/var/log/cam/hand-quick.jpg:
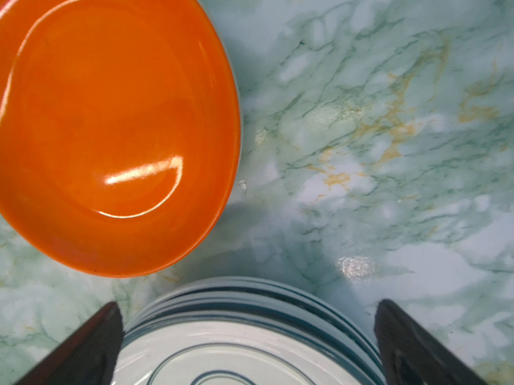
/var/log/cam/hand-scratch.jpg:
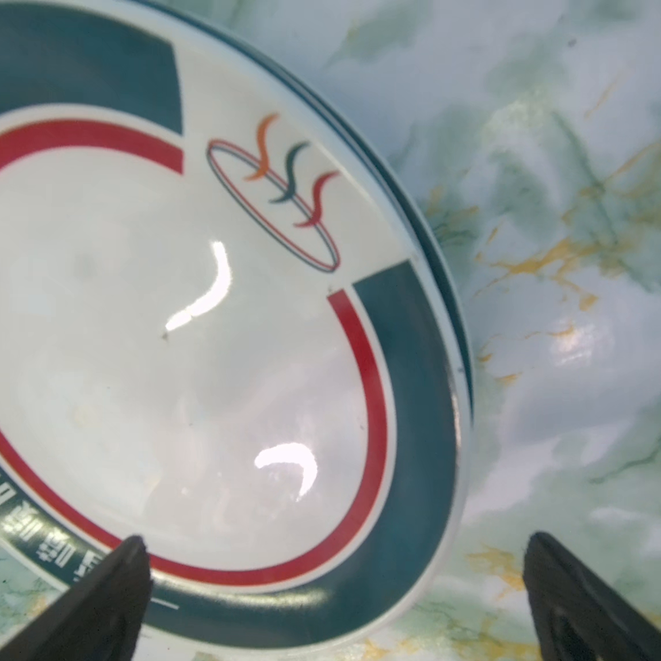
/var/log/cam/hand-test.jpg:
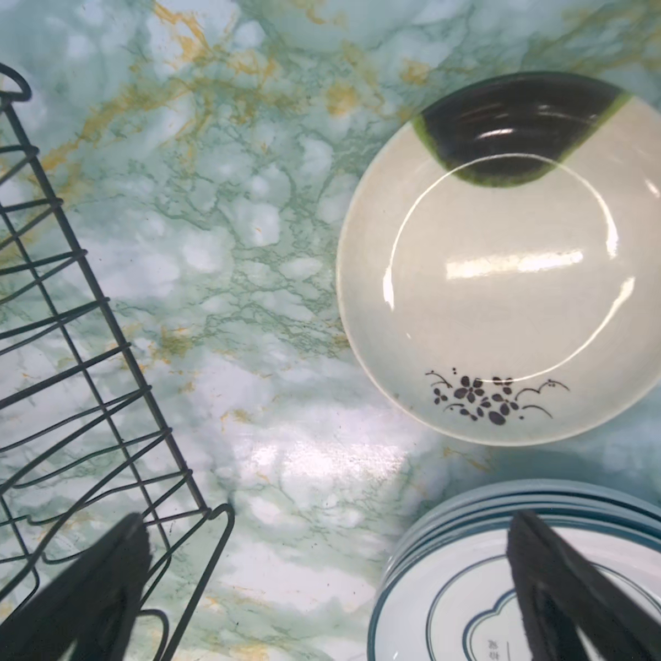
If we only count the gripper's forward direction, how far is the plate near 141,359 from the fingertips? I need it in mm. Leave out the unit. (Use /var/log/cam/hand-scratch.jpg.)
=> 36
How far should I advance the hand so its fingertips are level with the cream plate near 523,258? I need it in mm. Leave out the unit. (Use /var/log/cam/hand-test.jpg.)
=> 103
